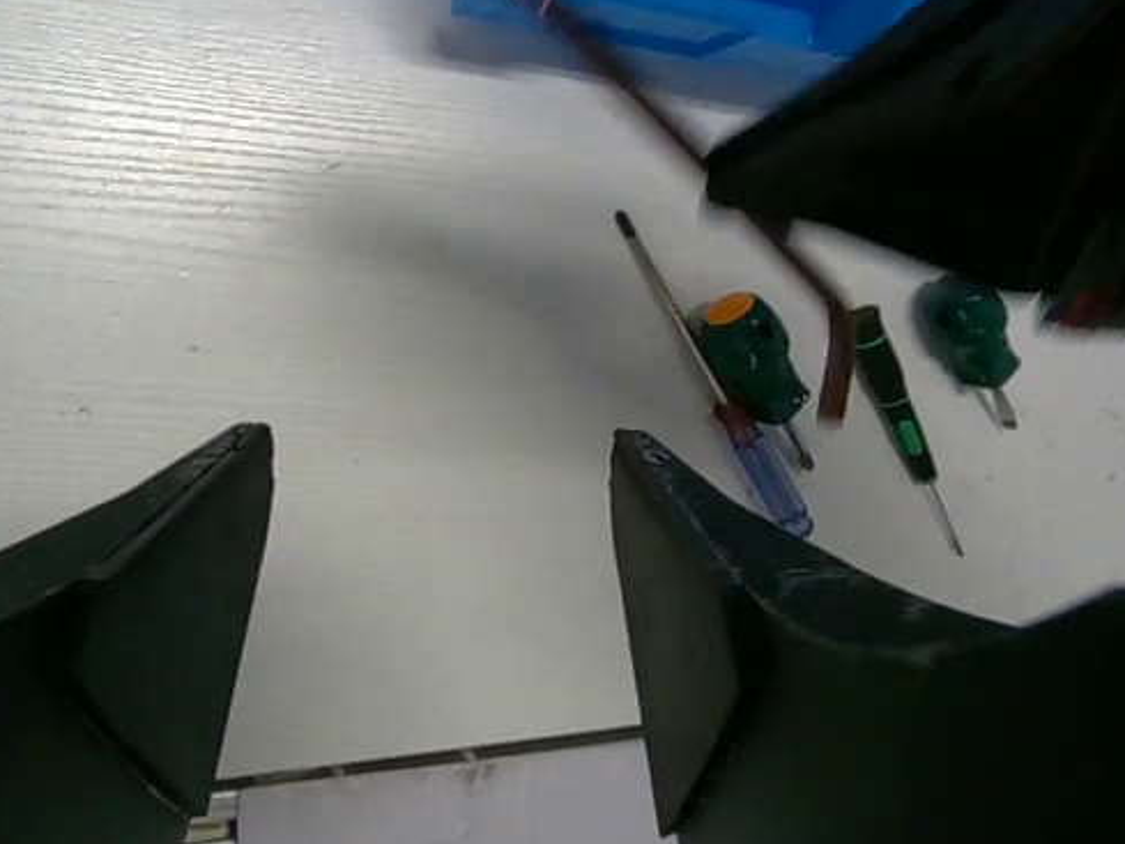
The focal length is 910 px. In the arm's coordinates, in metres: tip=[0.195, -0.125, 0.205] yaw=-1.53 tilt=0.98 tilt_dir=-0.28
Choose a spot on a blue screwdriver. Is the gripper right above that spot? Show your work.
Blue screwdriver: at (760, 463)
Spot straight below the gripper: (232, 405)
Error right in the image ≈ 0.227 m
Error up in the image ≈ -0.028 m
Image right, in the arm's axes = (cos(yaw), sin(yaw)) = (cos(-1.53), sin(-1.53)) = (0.041, -0.999)
Image up, in the arm's axes = (-sin(yaw), cos(yaw)) = (0.999, 0.041)
Move = error right × image right + error up × image up = 0.227 × (0.041, -0.999) + (-0.028) × (0.999, 0.041) = (-0.019, -0.228) m
Goal = tip + move = (0.195, -0.125) + (-0.019, -0.228) = (0.176, -0.353) m
Length of the move = √((-0.019)² + (-0.228)²) = 0.229 m
Lined up (within 0.02 m)? 0.229 ≥ 0.02, so no
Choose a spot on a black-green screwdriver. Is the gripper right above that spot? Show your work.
Black-green screwdriver: at (879, 366)
Spot straight below the gripper: (232, 405)
Error right in the image ≈ 0.296 m
Error up in the image ≈ 0.015 m
Image right, in the arm's axes = (cos(yaw), sin(yaw)) = (cos(-1.53), sin(-1.53)) = (0.041, -0.999)
Image up, in the arm's axes = (-sin(yaw), cos(yaw)) = (0.999, 0.041)
Move = error right × image right + error up × image up = 0.296 × (0.041, -0.999) + 0.015 × (0.999, 0.041) = (0.027, -0.295) m
Goal = tip + move = (0.195, -0.125) + (0.027, -0.295) = (0.222, -0.420) m
Length of the move = √(0.027² + (-0.295)²) = 0.296 m
Lined up (within 0.02 m)? 0.296 ≥ 0.02, so no
